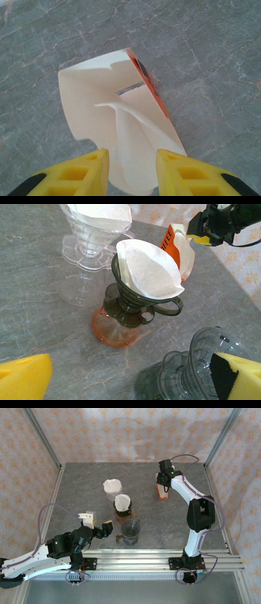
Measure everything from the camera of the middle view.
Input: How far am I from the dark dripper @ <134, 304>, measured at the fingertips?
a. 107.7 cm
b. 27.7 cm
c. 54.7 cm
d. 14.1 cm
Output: d
